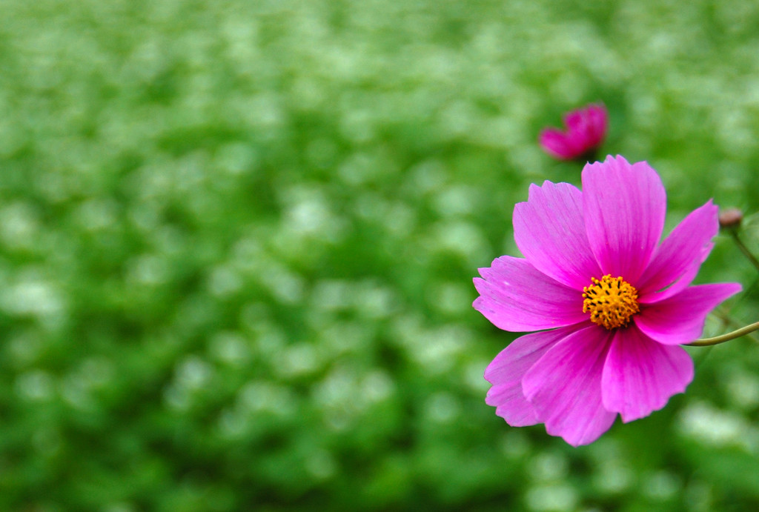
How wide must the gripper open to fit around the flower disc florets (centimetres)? About 1.6 cm
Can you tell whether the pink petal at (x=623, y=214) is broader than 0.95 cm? Yes
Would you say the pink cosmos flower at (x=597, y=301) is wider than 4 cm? Yes
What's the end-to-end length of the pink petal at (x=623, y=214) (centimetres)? About 3.3 cm
